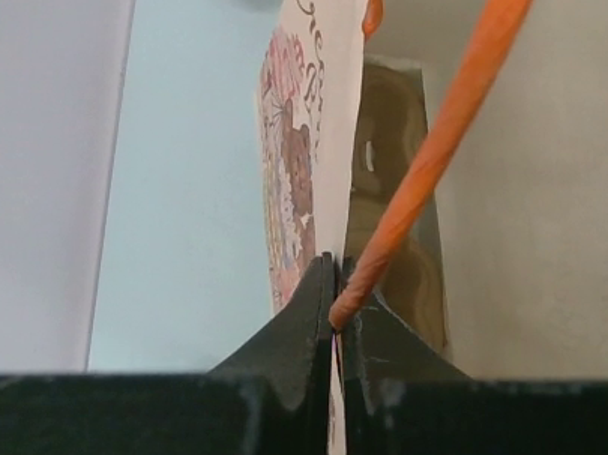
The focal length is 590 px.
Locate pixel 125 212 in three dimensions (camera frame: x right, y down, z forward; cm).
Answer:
(-19.8, -1.8, 66.8)

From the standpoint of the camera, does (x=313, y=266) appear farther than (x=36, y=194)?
No

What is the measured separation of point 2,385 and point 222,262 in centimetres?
53.3

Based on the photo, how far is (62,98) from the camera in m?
0.645

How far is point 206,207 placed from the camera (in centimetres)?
57.6

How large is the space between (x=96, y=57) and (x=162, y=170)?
16.0cm

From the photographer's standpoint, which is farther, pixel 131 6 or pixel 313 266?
pixel 131 6

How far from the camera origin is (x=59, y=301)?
71.7cm

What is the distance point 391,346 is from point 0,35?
24.43 inches

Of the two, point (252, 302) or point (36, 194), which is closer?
point (252, 302)

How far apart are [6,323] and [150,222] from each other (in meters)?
0.205

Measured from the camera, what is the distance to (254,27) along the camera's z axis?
521 millimetres

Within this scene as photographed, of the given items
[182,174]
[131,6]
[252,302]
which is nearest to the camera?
[252,302]

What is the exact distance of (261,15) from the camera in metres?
0.514

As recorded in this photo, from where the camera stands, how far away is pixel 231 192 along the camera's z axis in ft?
1.810

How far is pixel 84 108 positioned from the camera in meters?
0.668

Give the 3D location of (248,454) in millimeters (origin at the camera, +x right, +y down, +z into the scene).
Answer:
(-3, 13, 34)

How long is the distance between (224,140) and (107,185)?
8.32 inches

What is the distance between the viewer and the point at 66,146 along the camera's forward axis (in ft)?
2.183

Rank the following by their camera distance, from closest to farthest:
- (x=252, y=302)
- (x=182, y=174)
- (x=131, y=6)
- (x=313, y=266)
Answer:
1. (x=313, y=266)
2. (x=252, y=302)
3. (x=182, y=174)
4. (x=131, y=6)

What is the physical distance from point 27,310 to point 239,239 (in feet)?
0.990

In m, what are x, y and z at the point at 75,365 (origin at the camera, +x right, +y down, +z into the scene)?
(-0.282, 0.171, 0.758)

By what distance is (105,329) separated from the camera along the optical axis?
70.5cm
